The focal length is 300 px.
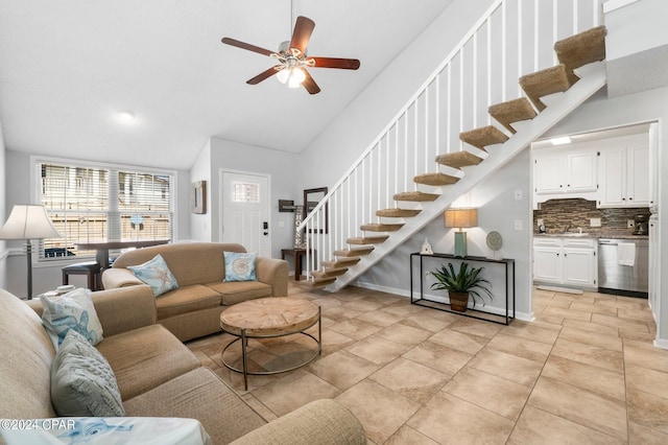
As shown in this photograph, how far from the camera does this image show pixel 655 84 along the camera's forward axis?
2.53 meters

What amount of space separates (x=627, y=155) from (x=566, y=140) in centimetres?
83

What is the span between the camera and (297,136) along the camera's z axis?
585 centimetres

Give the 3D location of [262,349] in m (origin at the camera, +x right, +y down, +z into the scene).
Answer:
(-0.65, 1.16, 2.71)

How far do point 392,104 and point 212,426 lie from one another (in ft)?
15.8

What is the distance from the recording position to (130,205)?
5.29 meters

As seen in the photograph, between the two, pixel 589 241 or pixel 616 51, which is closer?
pixel 616 51

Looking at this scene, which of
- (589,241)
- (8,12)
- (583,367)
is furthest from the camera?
(589,241)

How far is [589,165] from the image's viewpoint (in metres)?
4.73

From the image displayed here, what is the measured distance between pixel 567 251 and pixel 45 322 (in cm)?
614

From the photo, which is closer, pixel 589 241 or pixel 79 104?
pixel 79 104

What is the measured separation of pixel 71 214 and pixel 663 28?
7047 mm

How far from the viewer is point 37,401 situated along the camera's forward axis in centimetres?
82

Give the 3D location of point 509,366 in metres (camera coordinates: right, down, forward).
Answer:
(1.41, 1.15, 2.39)

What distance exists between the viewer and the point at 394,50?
4684 mm

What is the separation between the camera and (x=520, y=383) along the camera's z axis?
214 centimetres

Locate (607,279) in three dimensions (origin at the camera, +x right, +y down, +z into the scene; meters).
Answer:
(4.15, 0.86, 4.49)

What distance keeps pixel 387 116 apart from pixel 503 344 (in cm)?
365

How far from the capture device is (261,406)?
191 cm

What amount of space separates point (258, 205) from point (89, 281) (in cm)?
279

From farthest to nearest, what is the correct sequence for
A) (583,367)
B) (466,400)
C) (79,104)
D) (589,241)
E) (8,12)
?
(589,241) → (79,104) → (8,12) → (583,367) → (466,400)

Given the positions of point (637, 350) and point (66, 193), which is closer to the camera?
point (637, 350)

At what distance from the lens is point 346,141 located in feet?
18.1
